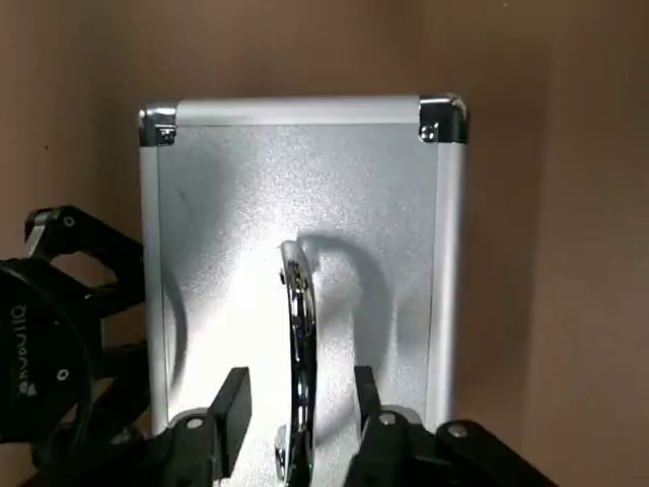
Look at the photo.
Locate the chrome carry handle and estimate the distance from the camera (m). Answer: (294, 304), 0.177m
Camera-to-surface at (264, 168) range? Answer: It's roughly 0.189m from the lens.
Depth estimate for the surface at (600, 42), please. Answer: Roughly 0.295m from the viewpoint.
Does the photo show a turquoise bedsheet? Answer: no
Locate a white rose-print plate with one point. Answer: No white rose-print plate in view, so I can't say.
